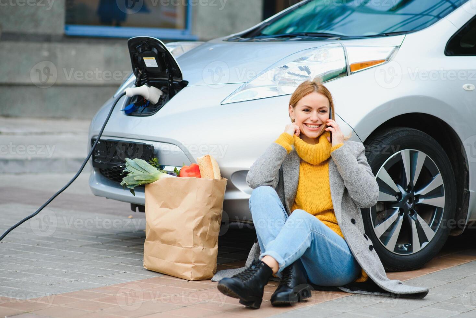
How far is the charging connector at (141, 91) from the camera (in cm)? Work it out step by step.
Endpoints: (124, 89), (158, 100)
Actual size ≈ 21.6 cm
Size in the image = √((158 - 124)² + (100 - 89)²) = 36 px
Focal length ≈ 1110 px
Distance from the camera = focal length · actual size / size in the image = 1110 · 21.6 / 36 = 666.0 cm
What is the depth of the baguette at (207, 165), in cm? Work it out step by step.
Endpoints: (209, 154), (209, 178)
Actual size ≈ 12.8 cm
Size in the image = 178 - 154 = 24 px
Distance from the camera = focal length · actual size / size in the image = 1110 · 12.8 / 24 = 592.0 cm
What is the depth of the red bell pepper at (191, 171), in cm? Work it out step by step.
Endpoints: (178, 174), (200, 175)
Actual size ≈ 11.6 cm
Size in the image = √((200 - 178)² + (175 - 174)²) = 22 px
Distance from the camera = focal length · actual size / size in the image = 1110 · 11.6 / 22 = 585.3 cm
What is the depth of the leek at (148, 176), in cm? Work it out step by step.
Endpoints: (124, 177), (176, 176)
Actual size ≈ 27.9 cm
Size in the image = √((176 - 124)² + (177 - 176)²) = 52 px
Distance from the camera = focal length · actual size / size in the image = 1110 · 27.9 / 52 = 595.6 cm
